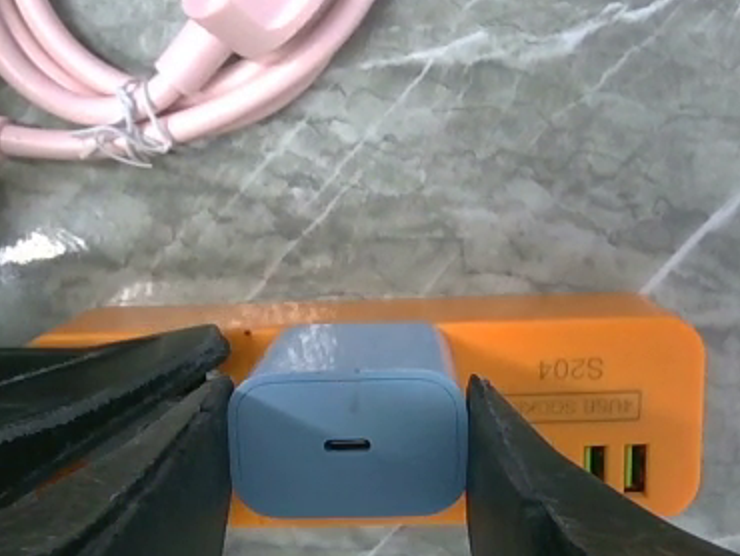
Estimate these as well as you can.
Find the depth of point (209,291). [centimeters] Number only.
20.8

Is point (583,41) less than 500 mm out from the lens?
yes

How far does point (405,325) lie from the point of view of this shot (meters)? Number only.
0.165

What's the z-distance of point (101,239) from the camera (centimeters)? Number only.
20.6

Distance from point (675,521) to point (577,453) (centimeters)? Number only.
6.5

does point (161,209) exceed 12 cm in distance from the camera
yes

